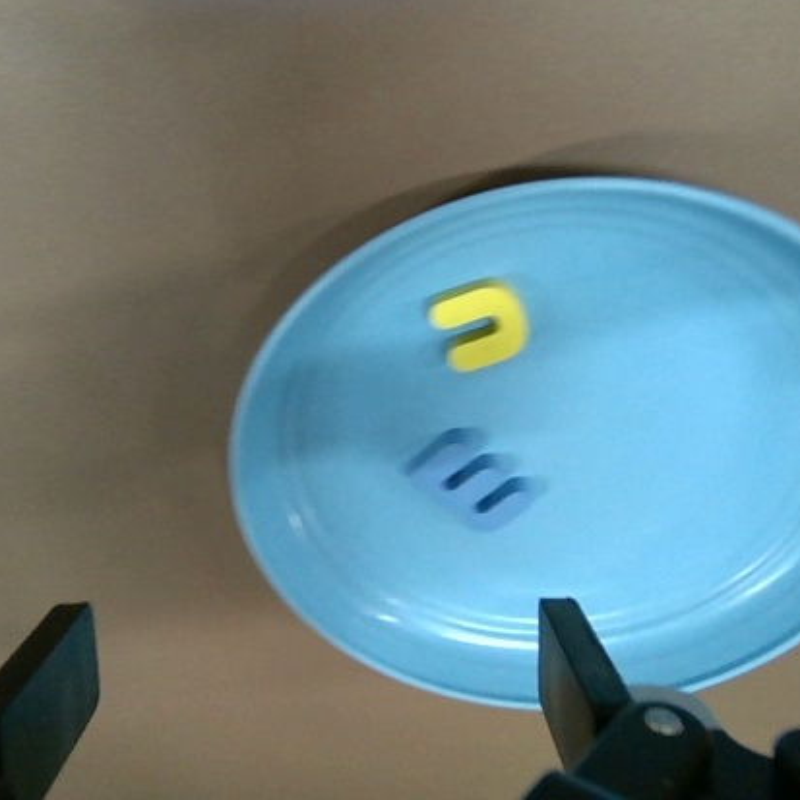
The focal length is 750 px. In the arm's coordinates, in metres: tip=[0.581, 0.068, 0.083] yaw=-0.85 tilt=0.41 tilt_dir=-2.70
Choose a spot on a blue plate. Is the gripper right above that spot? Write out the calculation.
Blue plate: pixel (680, 436)
Spot straight below the gripper: (361, 404)
Offset right in the image ≈ 0.098 m
Offset up in the image ≈ -0.008 m
Image right, in the arm's axes = (cos(yaw), sin(yaw)) = (cos(-0.85), sin(-0.85)) = (0.660, -0.751)
Image up, in the arm's axes = (-sin(yaw), cos(yaw)) = (0.751, 0.660)
Move = offset right · image right + offset up · image up = 0.098 · (0.660, -0.751) + (-0.008) · (0.751, 0.660) = (0.059, -0.079) m
Goal = tip + move = (0.581, 0.068) + (0.059, -0.079) = (0.640, -0.011) m
Distance to move = √(0.059² + (-0.079)²) = 0.099 m
Lined up (within 0.02 m)? 0.099 ≥ 0.02, so no
